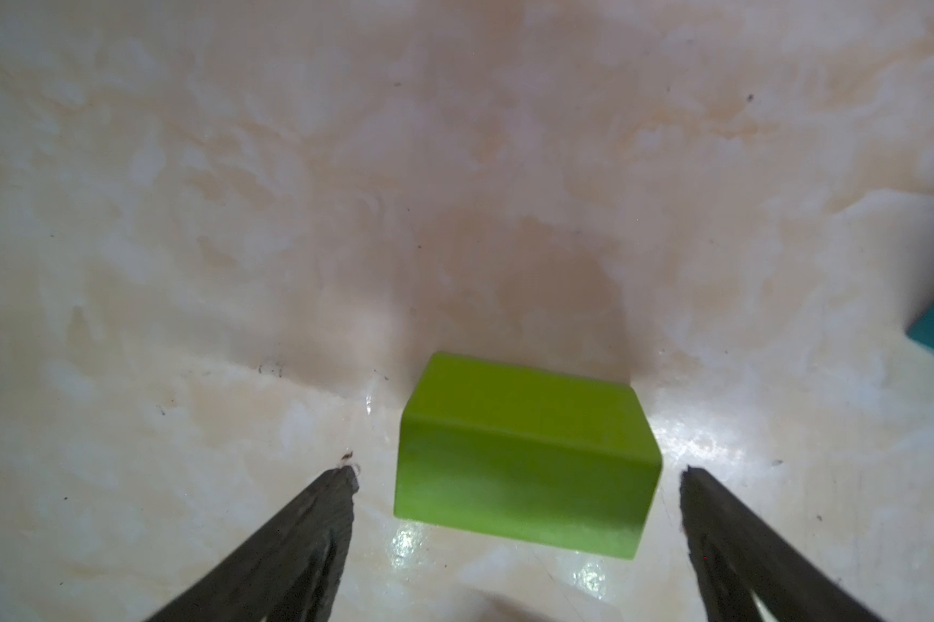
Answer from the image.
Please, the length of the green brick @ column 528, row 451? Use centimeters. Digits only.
5.9
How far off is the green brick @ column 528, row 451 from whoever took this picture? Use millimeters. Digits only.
81
